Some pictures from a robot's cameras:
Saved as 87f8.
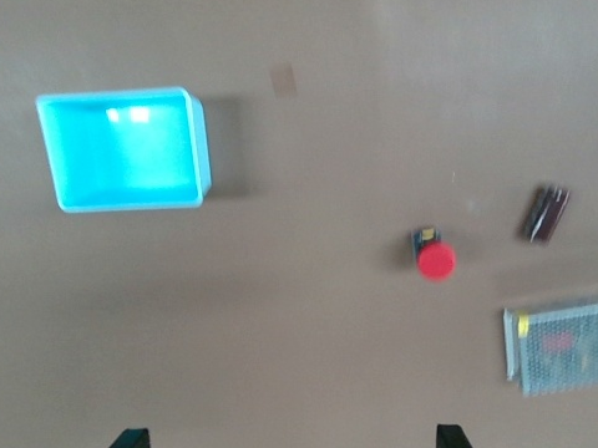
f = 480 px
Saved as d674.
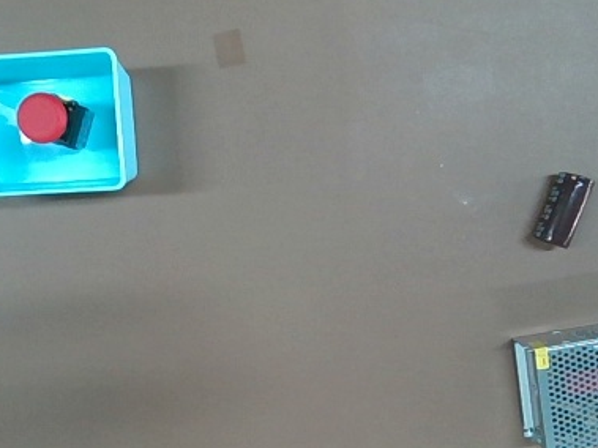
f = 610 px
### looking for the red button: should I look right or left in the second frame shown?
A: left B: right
A

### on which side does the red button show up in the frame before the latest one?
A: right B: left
A

